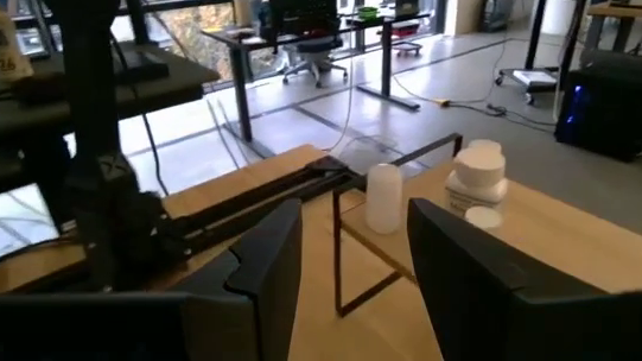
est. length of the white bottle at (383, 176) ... 0.07 m
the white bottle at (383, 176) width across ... 0.03 m
